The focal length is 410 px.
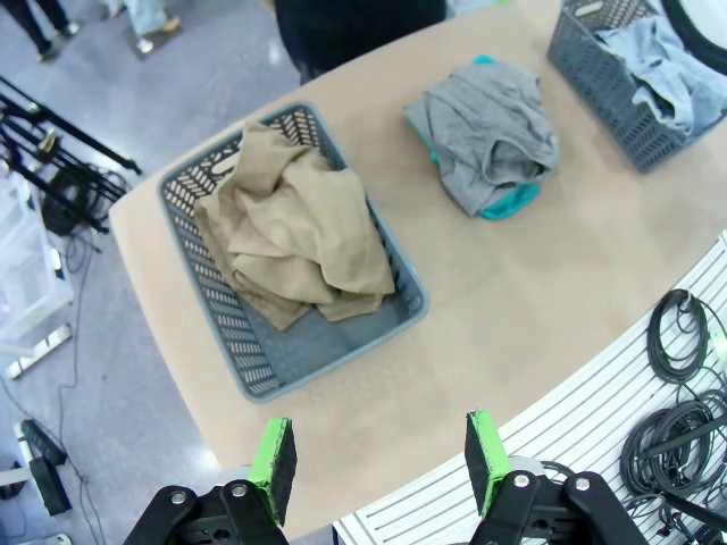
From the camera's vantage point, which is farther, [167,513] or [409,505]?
[409,505]

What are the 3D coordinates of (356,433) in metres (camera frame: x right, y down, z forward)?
(-0.007, 0.212, 0.520)

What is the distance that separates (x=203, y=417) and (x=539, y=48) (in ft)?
2.681

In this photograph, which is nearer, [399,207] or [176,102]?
[399,207]

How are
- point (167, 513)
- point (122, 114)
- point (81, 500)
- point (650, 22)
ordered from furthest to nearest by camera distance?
point (122, 114) → point (81, 500) → point (650, 22) → point (167, 513)

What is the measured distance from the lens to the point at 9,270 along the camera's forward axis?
151.8 cm

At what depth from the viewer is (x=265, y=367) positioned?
1.688 feet

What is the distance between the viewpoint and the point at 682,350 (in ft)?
2.076

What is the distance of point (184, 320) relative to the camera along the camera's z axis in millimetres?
561

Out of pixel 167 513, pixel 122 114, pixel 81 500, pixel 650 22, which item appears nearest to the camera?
pixel 167 513

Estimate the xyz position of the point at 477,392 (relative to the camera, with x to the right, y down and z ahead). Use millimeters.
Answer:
(155, 159, 520)

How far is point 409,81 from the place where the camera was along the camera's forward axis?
0.612 m

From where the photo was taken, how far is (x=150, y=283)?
574 mm

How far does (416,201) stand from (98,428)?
63.52 inches

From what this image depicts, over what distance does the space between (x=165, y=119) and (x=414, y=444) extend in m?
1.742

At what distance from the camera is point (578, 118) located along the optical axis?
0.585 metres

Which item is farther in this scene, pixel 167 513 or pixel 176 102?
pixel 176 102

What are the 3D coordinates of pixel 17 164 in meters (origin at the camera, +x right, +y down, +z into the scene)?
(-1.057, -0.335, 0.915)

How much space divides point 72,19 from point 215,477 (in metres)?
2.877

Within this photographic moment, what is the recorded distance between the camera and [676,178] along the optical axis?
0.557 metres

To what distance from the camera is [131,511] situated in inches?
51.48

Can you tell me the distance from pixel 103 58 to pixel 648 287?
100.70 inches

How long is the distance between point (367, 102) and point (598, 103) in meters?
0.383
